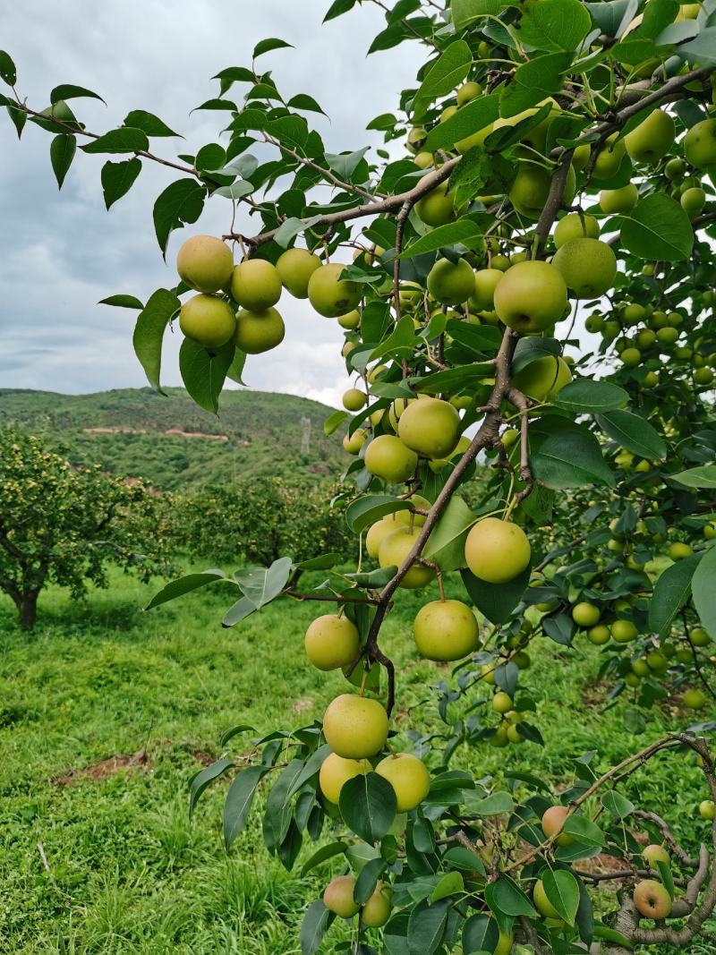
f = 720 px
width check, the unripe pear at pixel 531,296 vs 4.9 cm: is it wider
Yes
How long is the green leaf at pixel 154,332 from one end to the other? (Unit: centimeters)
About 9.0 cm
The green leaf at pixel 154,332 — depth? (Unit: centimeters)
About 68.7 cm
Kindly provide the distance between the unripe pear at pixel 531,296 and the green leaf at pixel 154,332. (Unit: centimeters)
About 35.0 cm
